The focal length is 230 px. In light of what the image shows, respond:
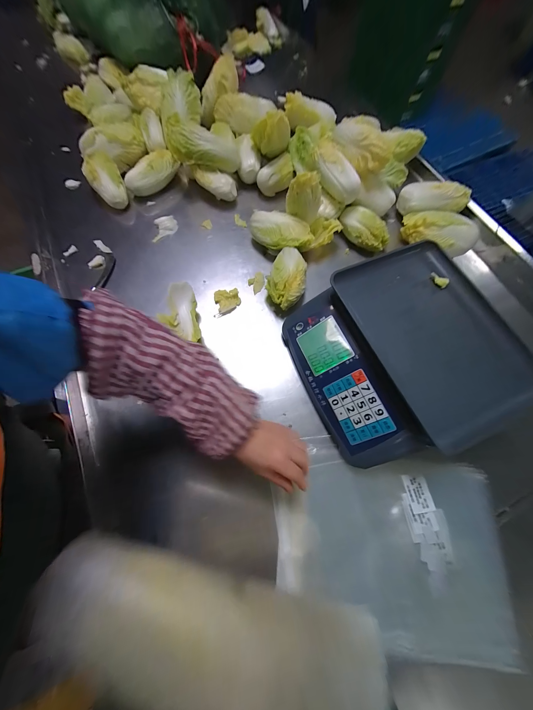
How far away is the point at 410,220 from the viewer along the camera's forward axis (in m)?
0.606

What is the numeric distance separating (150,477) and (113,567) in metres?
0.204

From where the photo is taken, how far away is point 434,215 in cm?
56.2

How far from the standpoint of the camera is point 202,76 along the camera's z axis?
786 mm

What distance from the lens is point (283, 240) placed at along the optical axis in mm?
543

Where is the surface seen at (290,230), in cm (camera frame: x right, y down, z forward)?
(5.7, -29.3, 54.3)

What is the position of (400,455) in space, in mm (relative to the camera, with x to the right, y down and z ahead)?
(224, 167, 385)

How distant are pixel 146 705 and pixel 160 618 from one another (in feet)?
0.150

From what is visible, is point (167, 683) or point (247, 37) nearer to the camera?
point (167, 683)

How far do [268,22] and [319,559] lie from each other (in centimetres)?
209.9

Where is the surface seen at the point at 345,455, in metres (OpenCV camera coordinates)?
(0.143, 0.183, 0.419)

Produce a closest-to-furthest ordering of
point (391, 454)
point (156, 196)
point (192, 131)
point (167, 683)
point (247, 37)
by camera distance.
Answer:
point (167, 683), point (391, 454), point (192, 131), point (156, 196), point (247, 37)

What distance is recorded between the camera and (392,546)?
39.0 cm

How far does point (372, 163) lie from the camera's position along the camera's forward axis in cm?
56.6

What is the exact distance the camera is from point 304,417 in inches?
18.28

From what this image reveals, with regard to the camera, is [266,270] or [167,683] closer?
[167,683]

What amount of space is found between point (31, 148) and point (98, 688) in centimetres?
124.5

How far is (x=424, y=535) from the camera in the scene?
15.31 inches

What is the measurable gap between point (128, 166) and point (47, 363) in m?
0.745

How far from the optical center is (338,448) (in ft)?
1.423

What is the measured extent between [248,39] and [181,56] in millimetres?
641

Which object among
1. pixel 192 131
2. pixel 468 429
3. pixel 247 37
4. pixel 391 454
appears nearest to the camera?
pixel 468 429

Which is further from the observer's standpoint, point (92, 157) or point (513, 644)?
point (92, 157)
